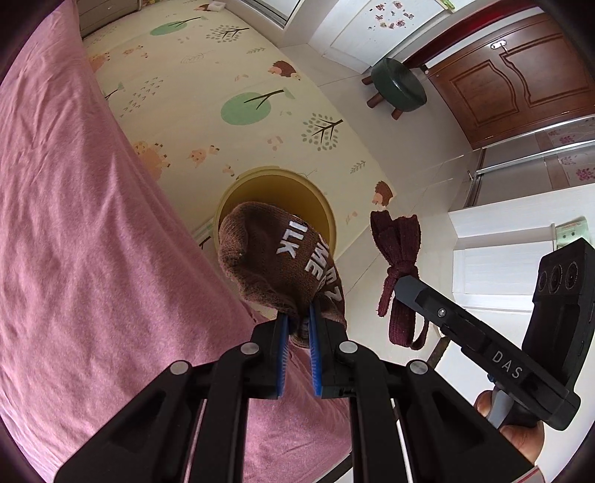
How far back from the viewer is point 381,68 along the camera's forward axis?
86.2 centimetres

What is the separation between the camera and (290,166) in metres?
0.808

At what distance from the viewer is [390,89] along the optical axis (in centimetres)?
88.3

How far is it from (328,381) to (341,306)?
66 millimetres

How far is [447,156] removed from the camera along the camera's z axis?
1359 millimetres

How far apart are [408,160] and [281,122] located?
763mm

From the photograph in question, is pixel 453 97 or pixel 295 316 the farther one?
pixel 453 97

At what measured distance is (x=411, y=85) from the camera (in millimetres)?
877

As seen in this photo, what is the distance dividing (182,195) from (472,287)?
62.06 inches

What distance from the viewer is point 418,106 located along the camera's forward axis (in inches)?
36.29

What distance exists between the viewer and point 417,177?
1.144 m

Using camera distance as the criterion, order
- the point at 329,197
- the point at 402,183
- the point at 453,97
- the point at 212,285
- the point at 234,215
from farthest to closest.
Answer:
the point at 453,97 > the point at 402,183 > the point at 329,197 > the point at 212,285 > the point at 234,215

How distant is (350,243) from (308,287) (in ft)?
2.650

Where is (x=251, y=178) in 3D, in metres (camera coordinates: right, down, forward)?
(-0.101, -0.152, 0.475)

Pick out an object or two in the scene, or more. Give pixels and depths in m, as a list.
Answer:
- brown knitted sock (279,260): 0.111 m
- yellow bin (327,207): 0.541 m

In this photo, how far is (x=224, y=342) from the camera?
7.53 inches

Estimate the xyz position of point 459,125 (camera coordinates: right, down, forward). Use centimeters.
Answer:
(159.9, -122.8, 161.2)

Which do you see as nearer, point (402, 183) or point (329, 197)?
point (329, 197)
